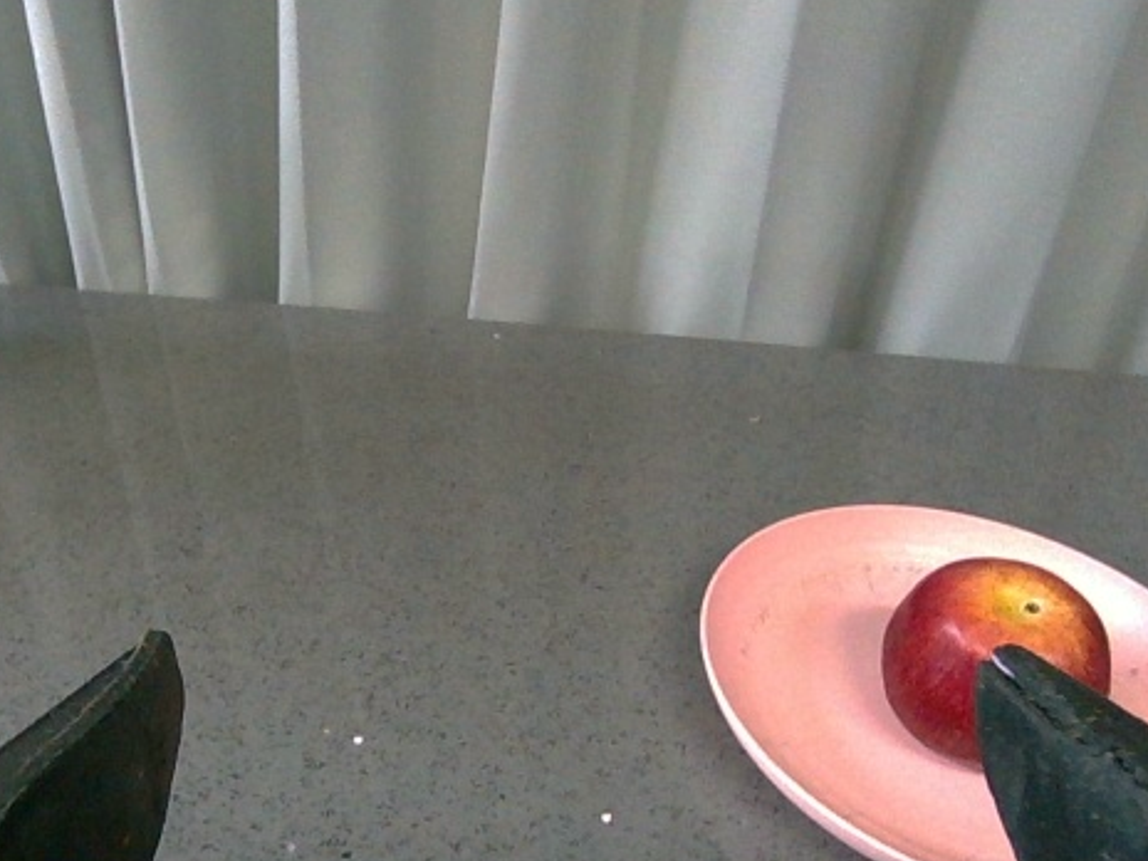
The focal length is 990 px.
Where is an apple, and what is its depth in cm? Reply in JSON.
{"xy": [976, 634], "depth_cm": 36.6}
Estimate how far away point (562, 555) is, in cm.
51.2
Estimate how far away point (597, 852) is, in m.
0.358
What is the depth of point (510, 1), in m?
0.617
